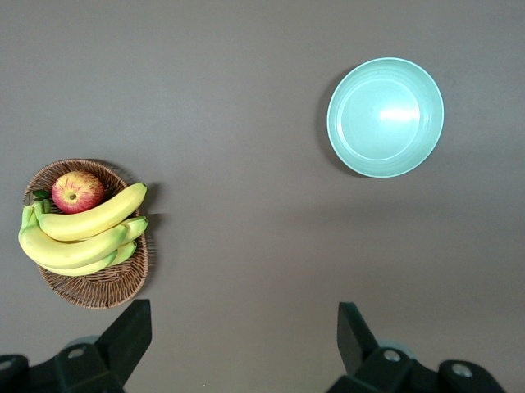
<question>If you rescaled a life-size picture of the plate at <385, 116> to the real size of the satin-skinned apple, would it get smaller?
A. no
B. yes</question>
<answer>B. yes</answer>
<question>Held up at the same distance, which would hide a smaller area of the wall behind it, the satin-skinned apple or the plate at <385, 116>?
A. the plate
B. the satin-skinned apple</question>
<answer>B. the satin-skinned apple</answer>
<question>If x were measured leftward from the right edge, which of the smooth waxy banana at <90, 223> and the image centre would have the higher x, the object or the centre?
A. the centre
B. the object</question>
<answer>B. the object</answer>
